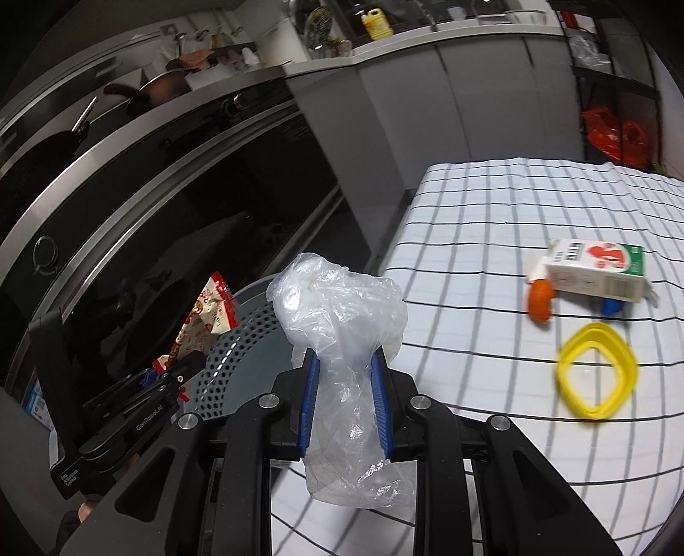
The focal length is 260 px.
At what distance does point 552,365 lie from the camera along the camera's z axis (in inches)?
5.94

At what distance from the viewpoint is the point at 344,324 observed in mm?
127

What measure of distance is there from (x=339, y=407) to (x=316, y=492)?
0.164ft

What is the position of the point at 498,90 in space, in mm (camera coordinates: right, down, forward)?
(579, -756, 635)

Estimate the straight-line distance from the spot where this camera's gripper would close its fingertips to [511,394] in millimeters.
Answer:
132

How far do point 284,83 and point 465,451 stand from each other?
779 millimetres

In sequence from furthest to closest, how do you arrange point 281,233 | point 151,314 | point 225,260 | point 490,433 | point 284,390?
1. point 281,233
2. point 225,260
3. point 151,314
4. point 284,390
5. point 490,433

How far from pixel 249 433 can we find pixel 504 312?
0.730 ft

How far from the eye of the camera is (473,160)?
0.923 meters

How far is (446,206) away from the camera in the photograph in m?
0.353

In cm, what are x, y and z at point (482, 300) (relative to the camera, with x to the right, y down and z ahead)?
(13.0, 0.8, 22.3)

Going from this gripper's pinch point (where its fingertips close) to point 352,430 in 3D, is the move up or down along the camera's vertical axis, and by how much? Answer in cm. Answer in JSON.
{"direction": "down", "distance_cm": 2.9}

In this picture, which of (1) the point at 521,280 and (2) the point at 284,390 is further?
(1) the point at 521,280

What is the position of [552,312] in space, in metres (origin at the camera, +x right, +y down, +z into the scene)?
(0.186, 0.018, 0.179)

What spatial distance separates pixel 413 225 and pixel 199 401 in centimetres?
39.3

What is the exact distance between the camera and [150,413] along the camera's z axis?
4.61 inches

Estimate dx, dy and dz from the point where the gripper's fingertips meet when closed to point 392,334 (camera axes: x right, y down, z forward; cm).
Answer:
(2.4, -1.5, 0.4)

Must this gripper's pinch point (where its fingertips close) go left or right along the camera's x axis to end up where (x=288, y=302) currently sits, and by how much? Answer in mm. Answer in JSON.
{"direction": "left", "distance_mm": 30}

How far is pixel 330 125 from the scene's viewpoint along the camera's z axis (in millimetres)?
696

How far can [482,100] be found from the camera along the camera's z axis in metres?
0.705

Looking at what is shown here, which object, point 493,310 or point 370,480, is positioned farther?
point 493,310

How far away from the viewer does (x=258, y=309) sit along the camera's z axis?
394 mm

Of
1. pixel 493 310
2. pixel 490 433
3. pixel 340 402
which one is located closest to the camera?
pixel 490 433

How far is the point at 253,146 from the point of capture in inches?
19.06

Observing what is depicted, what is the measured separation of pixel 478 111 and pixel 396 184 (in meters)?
0.513

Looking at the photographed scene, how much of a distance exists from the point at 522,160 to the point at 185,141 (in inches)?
24.29

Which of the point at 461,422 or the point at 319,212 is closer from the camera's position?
the point at 461,422
